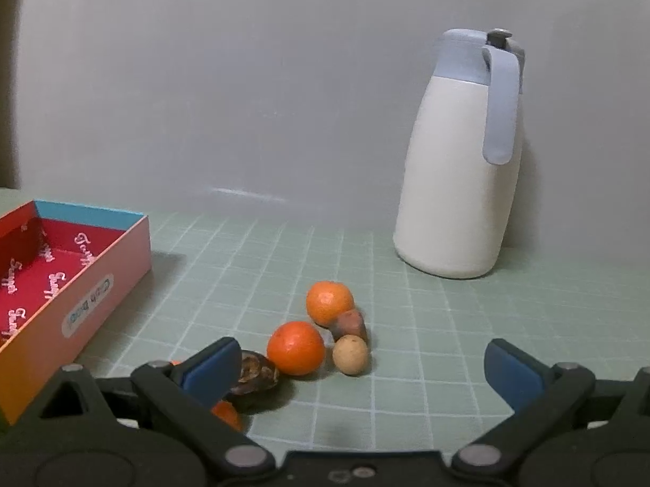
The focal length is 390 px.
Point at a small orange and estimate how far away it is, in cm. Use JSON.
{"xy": [295, 347], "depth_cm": 24.3}
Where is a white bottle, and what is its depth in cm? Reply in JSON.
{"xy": [461, 169], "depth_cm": 37.2}
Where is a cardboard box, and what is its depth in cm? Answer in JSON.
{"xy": [41, 274], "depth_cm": 29.0}
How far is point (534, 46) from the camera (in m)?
0.437
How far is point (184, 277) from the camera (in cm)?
35.1
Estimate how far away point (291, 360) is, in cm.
24.2
